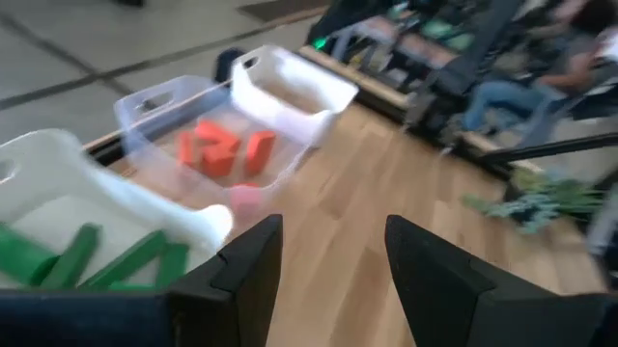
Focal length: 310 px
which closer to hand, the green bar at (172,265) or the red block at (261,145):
The green bar.
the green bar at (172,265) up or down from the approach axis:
Down.
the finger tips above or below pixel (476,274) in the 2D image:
Above.
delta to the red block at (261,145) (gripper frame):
0.08 m left, 0.05 m down and 0.31 m forward.
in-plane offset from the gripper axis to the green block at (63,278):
0.21 m left and 0.11 m down.
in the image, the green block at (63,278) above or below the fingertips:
Below.
